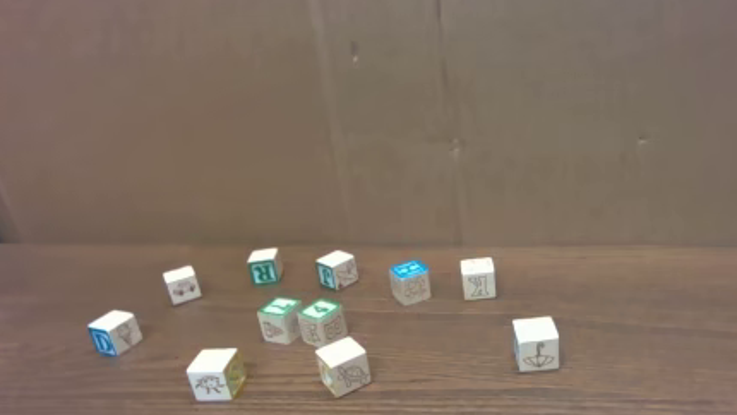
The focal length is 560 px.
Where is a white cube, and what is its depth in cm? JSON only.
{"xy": [533, 330], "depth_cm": 42.2}
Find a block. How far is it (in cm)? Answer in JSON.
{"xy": [115, 328], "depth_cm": 51.4}
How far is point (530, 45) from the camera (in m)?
0.55
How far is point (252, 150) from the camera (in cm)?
70.0
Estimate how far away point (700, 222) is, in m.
0.57
